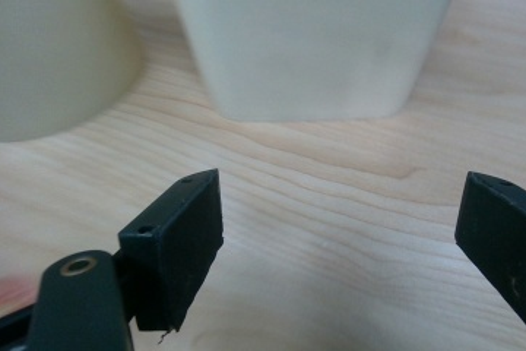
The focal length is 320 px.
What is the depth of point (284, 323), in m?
0.141
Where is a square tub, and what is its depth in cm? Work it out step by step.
Position in the image: (313, 59)
Opposite edges: (196, 60), (422, 60)
Apparent size = 422 - 196 = 226 px
True size ≈ 13.0 cm
Depth = focal length · true size / apparent size = 320 · 13.0 / 226 = 18.4 cm
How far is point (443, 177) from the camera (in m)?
0.191
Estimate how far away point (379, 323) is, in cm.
14.2
